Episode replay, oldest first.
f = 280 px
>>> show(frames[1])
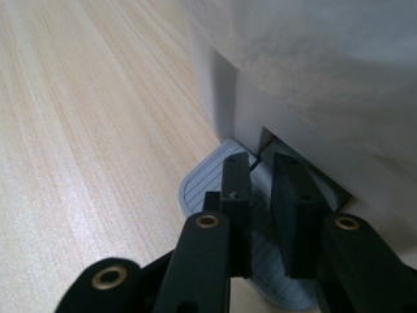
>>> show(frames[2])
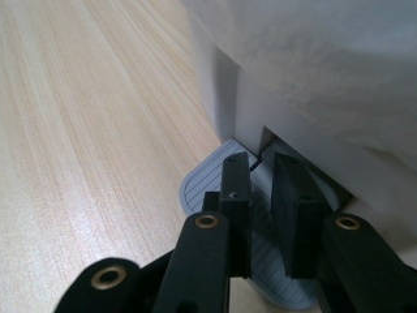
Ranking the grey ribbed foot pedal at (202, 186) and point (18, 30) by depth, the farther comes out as point (18, 30).
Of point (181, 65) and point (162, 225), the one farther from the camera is point (181, 65).
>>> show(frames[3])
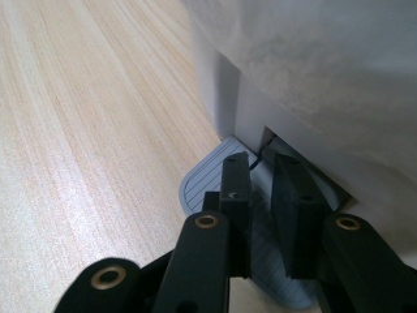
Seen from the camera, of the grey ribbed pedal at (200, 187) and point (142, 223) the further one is point (142, 223).
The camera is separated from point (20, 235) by 117 mm.
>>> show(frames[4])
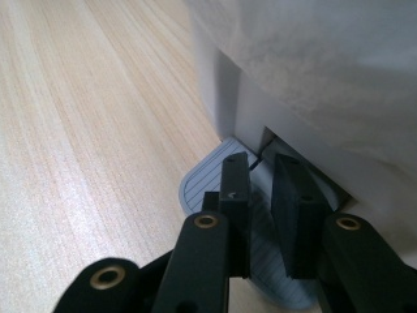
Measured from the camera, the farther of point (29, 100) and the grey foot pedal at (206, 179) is point (29, 100).
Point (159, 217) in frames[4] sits 120 mm from the camera.
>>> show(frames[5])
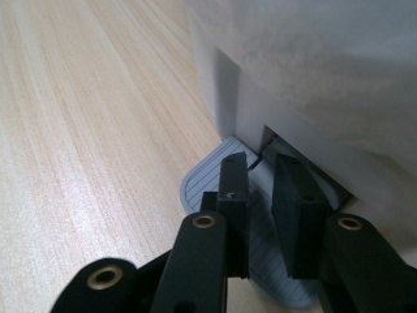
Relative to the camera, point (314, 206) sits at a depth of 66 mm.
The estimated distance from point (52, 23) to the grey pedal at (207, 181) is 150 mm.
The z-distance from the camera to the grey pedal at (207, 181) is 107 mm.
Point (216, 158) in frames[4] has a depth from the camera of 106 mm.
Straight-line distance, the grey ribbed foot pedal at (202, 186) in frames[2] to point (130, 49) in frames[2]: 113 mm.
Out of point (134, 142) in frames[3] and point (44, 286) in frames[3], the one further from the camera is point (134, 142) in frames[3].
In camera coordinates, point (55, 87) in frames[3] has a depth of 150 mm.
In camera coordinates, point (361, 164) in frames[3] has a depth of 66 mm.
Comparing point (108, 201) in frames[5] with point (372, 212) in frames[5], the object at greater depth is point (108, 201) in frames[5].
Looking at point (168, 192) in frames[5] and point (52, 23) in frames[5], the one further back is point (52, 23) in frames[5].
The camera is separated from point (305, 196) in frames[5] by 69 mm.
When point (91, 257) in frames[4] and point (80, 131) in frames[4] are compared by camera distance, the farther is point (80, 131) in frames[4].
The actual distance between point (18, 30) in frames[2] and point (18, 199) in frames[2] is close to 113 mm.
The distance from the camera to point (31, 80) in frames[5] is 158 mm.
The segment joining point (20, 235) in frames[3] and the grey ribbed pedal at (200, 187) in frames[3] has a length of 77 mm.
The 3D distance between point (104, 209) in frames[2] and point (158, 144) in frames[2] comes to 38 mm.
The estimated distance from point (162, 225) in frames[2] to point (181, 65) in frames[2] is 92 mm.
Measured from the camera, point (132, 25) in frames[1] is 178 mm away.
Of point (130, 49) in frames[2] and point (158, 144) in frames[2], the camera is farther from point (130, 49) in frames[2].
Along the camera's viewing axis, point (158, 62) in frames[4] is 160 mm out.
